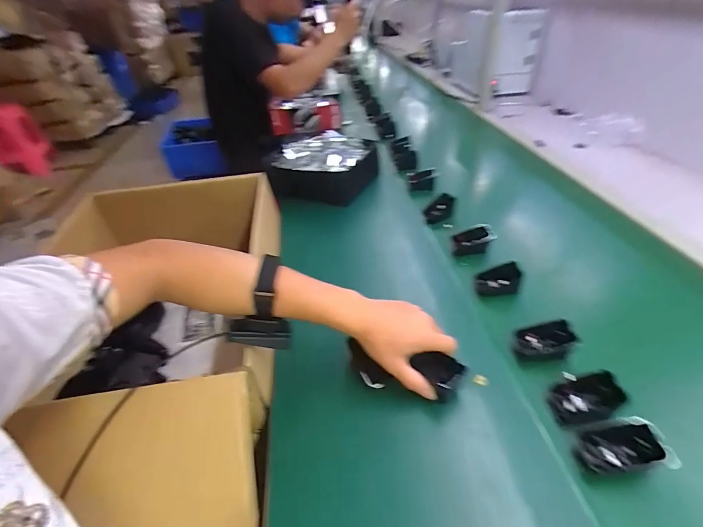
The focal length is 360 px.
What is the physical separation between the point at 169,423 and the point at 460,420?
33.6cm

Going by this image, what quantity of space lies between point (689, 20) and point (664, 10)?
72 millimetres

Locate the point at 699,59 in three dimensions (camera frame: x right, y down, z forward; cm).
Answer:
(100.9, -59.1, 103.9)

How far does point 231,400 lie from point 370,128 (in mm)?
993

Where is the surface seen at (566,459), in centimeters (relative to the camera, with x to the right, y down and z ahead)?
(23.2, 21.2, 38.8)

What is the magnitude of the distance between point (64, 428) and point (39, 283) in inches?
7.62

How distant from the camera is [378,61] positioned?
242.0 cm

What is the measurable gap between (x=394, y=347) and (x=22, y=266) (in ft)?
1.128

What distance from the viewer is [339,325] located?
0.407 m

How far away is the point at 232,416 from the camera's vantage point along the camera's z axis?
0.409 metres

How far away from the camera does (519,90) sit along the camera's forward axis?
1403mm

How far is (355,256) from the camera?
919 mm

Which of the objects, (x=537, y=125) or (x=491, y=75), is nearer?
(x=537, y=125)

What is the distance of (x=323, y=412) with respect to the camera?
44.0 cm

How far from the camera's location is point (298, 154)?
0.877 meters

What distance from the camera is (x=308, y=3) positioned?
1.632m

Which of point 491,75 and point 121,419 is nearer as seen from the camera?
point 121,419

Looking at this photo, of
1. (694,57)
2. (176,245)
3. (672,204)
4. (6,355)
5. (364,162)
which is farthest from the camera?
(672,204)

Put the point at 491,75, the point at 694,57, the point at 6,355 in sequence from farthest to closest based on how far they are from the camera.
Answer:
1. the point at 491,75
2. the point at 694,57
3. the point at 6,355

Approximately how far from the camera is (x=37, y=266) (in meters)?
0.284

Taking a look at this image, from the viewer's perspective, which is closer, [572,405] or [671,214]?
[572,405]

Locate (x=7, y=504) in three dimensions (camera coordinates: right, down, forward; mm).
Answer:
(-217, 152, 226)

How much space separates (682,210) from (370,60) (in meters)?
1.937
